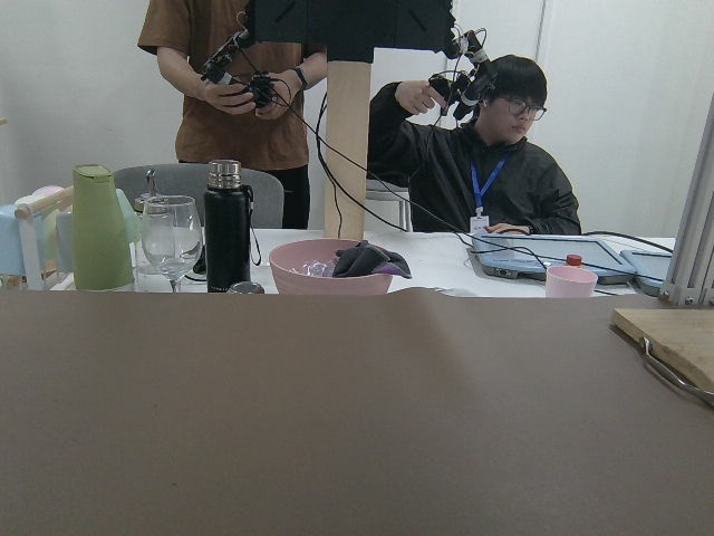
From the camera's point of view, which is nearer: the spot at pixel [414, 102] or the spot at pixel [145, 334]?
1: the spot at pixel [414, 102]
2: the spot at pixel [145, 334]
2
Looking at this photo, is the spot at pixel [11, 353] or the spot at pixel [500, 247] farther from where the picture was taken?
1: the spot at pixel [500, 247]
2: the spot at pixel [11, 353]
1
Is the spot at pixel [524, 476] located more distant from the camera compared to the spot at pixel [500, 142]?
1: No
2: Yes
1
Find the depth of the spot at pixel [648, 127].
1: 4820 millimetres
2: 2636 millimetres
2
